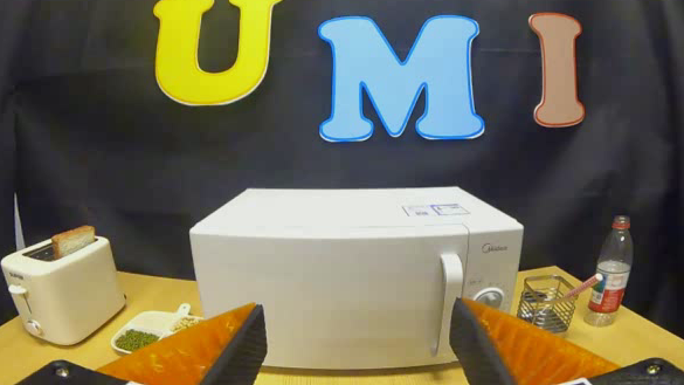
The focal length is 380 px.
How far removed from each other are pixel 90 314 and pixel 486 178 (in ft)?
2.67

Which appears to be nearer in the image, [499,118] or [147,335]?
[147,335]

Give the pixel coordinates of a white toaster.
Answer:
(62, 290)

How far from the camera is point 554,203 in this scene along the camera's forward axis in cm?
76.2

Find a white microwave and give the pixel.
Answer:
(350,276)

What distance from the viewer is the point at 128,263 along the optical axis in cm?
79.6

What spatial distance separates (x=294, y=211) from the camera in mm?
520

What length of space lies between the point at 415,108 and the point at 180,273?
0.67 metres

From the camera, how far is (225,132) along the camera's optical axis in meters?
0.78

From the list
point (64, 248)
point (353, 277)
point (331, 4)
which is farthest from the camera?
point (331, 4)

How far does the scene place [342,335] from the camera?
43.5cm

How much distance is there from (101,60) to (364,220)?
0.76 metres

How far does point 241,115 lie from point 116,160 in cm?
32.2

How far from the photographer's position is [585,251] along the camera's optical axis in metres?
0.77

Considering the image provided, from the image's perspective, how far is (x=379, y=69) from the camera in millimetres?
745

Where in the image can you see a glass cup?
(546,302)

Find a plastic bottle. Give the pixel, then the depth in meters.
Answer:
[613,270], 0.472 meters

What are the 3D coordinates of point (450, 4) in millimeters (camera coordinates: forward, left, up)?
(705, -232, 460)

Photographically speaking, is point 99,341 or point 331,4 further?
point 331,4

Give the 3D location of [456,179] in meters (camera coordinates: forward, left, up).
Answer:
(0.778, -0.240, 0.028)

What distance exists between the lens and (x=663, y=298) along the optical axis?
0.67 m
